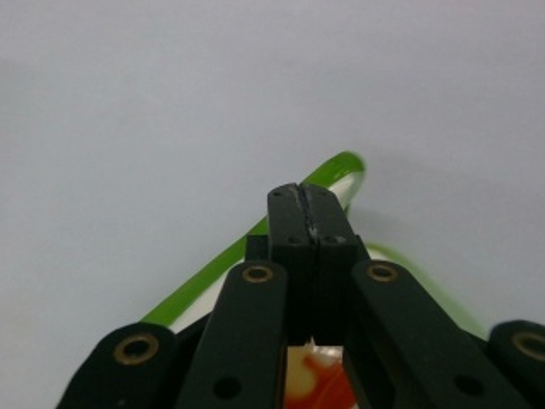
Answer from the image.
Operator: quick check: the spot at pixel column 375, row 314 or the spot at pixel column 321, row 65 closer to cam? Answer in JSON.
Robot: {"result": "spot at pixel column 375, row 314"}
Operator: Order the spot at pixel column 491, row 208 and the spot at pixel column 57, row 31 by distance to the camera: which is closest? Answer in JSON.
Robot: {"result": "spot at pixel column 491, row 208"}
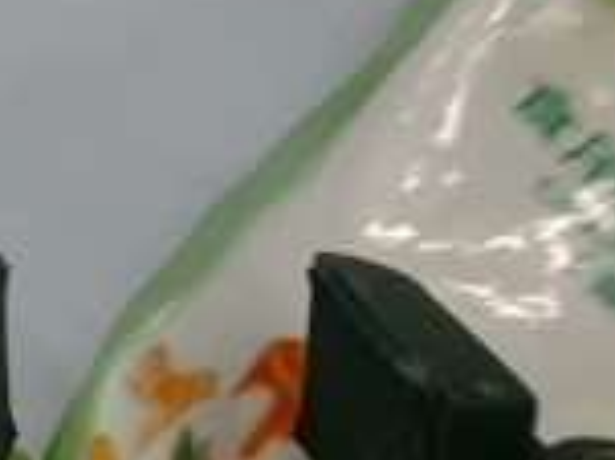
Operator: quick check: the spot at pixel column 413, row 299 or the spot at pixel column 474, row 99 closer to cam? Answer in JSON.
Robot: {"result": "spot at pixel column 413, row 299"}
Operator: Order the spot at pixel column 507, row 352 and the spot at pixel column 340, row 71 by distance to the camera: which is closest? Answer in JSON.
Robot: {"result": "spot at pixel column 507, row 352"}
